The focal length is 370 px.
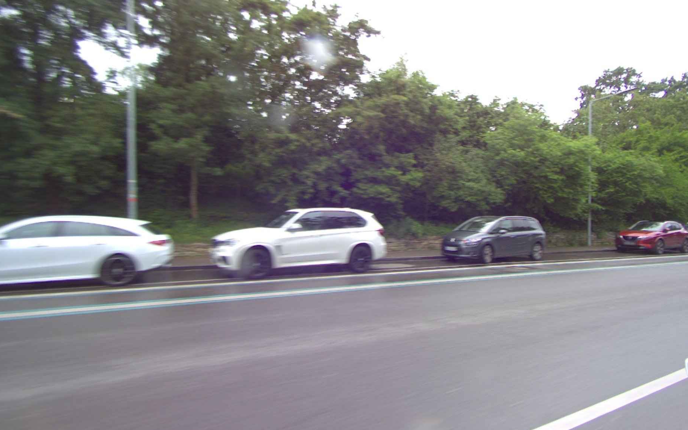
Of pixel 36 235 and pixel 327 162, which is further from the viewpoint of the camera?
pixel 327 162

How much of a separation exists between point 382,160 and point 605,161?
1531 cm

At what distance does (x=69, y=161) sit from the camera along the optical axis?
10.5 m

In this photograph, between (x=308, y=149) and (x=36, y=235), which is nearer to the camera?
(x=36, y=235)

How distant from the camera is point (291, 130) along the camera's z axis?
15.3 metres

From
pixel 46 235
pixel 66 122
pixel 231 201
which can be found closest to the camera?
pixel 46 235

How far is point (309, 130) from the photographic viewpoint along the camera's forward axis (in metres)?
14.5

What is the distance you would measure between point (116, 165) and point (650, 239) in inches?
975

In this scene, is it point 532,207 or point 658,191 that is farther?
point 658,191

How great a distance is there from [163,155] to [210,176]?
1.95 metres

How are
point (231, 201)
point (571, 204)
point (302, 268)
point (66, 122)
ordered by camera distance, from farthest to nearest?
point (571, 204)
point (231, 201)
point (66, 122)
point (302, 268)

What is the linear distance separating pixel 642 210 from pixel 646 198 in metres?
1.10

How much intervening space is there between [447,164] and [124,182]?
13454 mm

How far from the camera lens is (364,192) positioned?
14922 millimetres

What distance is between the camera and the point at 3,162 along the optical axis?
402 inches

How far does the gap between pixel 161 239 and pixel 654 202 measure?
3172cm

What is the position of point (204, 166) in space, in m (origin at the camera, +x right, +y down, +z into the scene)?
(-4.90, -1.64, 12.91)

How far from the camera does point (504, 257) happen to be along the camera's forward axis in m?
14.0

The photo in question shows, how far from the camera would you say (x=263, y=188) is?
14546 millimetres

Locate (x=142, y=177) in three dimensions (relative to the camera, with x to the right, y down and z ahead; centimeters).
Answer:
(-758, -136, 1392)

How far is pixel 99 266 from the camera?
7.64 metres

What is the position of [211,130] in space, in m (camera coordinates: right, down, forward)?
(-5.25, -3.21, 14.65)

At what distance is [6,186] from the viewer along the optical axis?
11408mm
